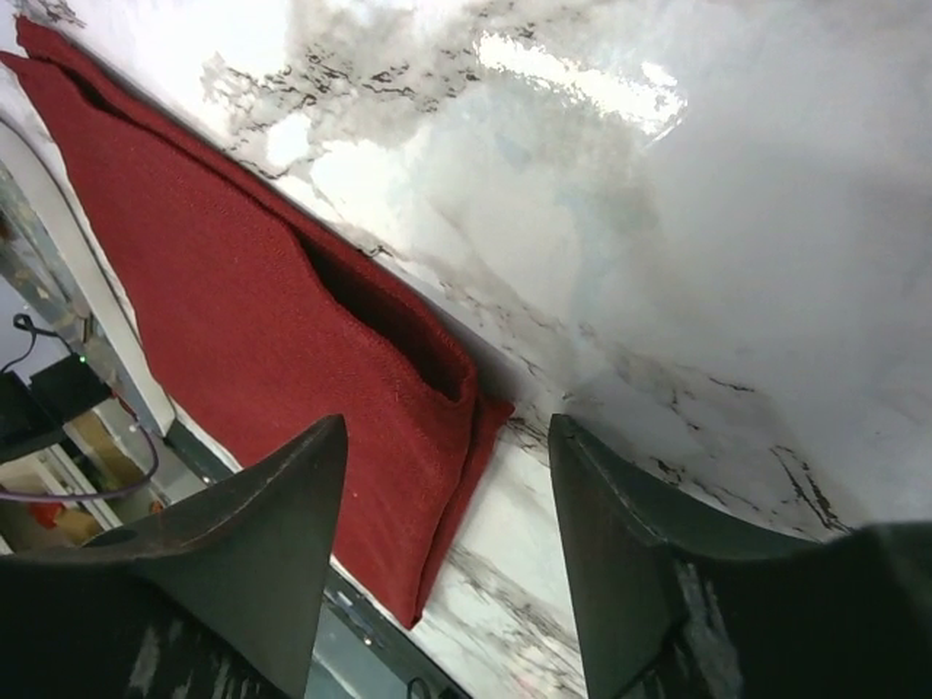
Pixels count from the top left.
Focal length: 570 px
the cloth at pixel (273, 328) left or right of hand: left
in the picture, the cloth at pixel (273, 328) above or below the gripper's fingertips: above
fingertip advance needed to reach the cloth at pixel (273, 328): 7.4 cm
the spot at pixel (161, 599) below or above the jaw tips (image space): below
